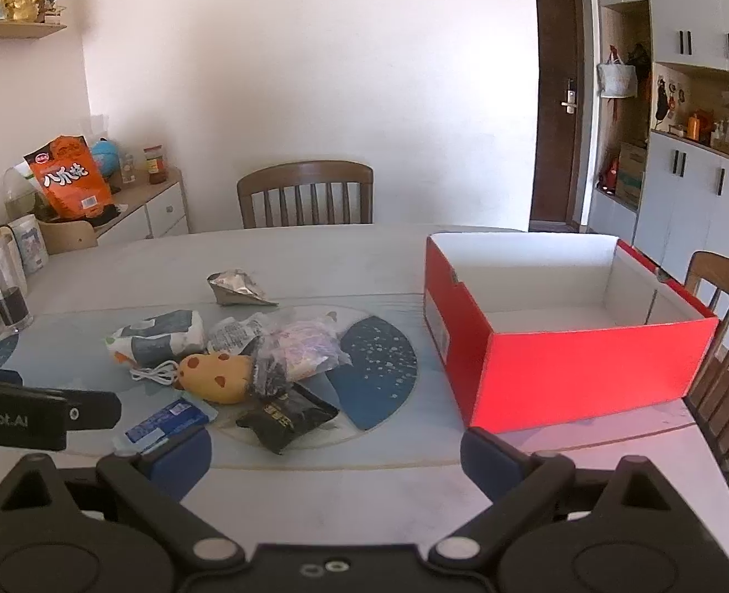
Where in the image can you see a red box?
x=585, y=366
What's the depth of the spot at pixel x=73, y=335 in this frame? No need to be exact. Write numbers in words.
forty-eight centimetres
